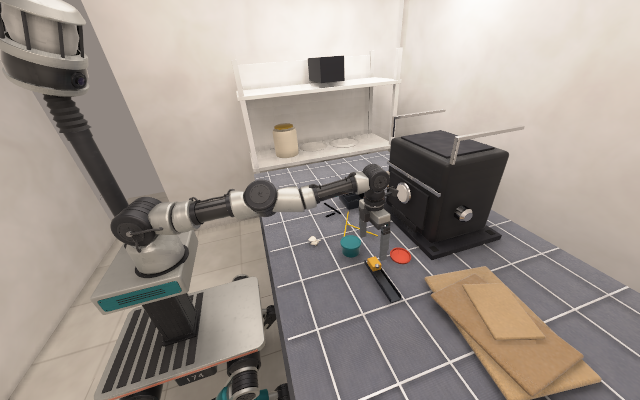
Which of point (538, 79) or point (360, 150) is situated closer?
point (538, 79)

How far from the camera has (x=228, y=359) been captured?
86.2 cm

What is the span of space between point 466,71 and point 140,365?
2295 millimetres

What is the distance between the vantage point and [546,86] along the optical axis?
1.23 meters

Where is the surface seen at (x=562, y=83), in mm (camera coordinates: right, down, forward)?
(1157, -556, 1164)

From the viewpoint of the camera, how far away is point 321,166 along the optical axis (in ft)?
5.98

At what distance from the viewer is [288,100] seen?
2059 mm

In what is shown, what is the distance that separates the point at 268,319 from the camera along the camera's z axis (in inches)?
53.24

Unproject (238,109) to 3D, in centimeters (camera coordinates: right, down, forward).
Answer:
(-69.0, -76.6, 206.4)

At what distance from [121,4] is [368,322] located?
232.8cm

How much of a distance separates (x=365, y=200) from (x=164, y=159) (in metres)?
1.98

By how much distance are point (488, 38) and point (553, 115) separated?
1.993 feet

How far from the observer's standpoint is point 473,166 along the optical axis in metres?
0.85

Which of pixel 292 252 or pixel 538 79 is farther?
pixel 538 79

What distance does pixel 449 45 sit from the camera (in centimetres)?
171.9

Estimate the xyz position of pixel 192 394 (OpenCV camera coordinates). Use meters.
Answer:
(-0.646, 0.985, 1.235)

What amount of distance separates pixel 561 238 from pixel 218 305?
1760 millimetres

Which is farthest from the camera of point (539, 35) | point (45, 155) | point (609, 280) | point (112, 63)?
point (45, 155)

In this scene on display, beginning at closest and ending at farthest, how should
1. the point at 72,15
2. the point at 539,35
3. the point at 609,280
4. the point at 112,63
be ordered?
the point at 72,15 < the point at 609,280 < the point at 539,35 < the point at 112,63

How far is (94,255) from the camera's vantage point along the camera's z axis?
2.10 metres

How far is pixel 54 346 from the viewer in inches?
59.20

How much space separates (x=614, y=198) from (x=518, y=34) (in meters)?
0.93

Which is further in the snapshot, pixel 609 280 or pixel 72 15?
pixel 609 280
